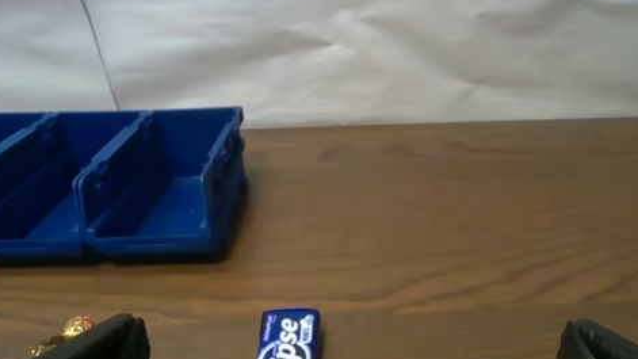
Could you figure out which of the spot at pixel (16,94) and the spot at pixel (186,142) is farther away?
The spot at pixel (16,94).

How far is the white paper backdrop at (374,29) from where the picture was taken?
55.9 centimetres.

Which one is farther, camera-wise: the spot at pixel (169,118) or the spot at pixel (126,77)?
The spot at pixel (126,77).

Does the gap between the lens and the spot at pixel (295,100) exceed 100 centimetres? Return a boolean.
False

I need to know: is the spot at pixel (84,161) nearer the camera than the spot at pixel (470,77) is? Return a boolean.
True

